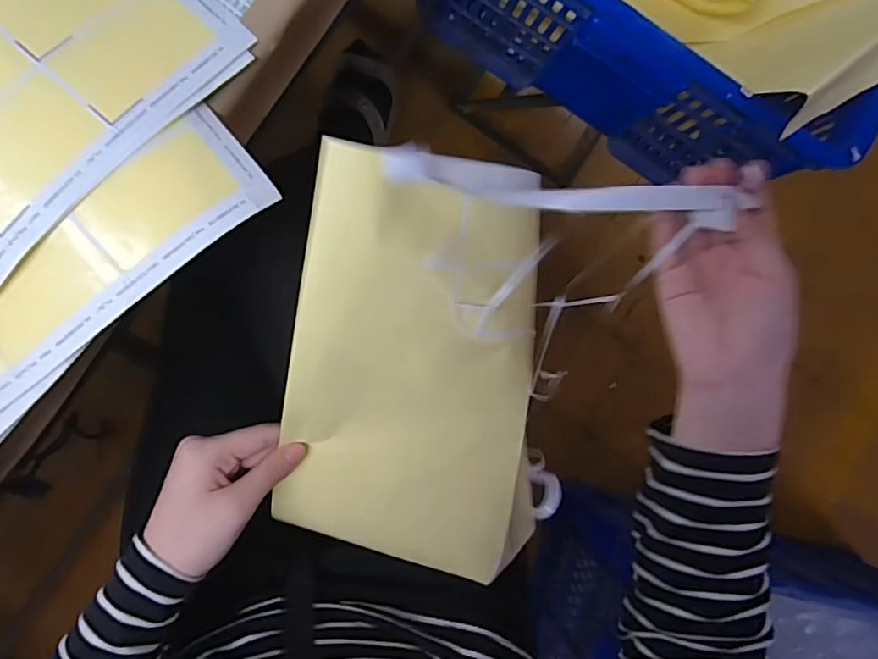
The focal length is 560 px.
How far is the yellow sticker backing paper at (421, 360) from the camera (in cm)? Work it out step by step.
Opposite edges: (445, 186), (392, 558)
True size ≈ 24.7 cm
Size in pixels = √((445 - 392)² + (558 - 186)²) = 376 px
Depth = focal length · true size / size in pixels = 560 · 24.7 / 376 = 36.8 cm
